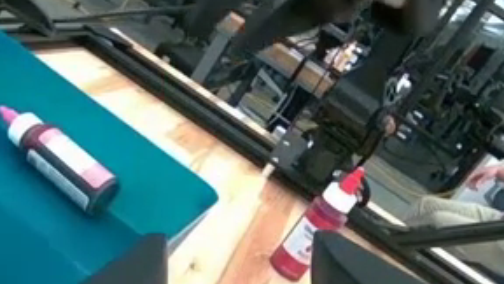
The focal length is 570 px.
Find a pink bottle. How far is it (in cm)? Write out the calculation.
Pixel: (326, 214)
Edge pixels: (280, 273), (362, 171)
Span in pixels = √((362 − 280)² + (273 − 171)²) = 131 px
Real span ≈ 12.3 cm
Depth = focal length × real span / span in pixels = 570 × 12.3 / 131 = 53.5 cm
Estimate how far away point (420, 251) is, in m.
0.767
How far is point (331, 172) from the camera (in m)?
0.748
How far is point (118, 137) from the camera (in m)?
0.450
